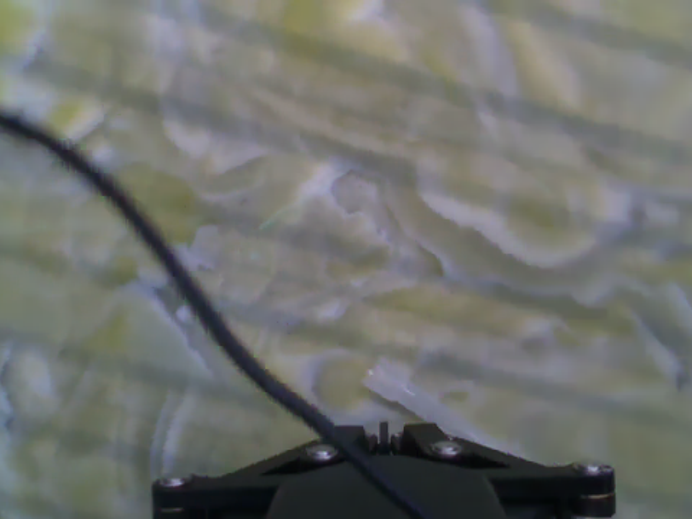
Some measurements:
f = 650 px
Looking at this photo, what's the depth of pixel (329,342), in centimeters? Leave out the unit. 30.2
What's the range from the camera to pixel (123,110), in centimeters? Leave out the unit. 29.2
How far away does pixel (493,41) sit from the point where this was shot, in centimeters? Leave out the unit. 27.1
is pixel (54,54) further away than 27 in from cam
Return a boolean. false
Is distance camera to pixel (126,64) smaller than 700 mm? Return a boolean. true
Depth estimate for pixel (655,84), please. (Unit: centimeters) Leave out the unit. 26.7
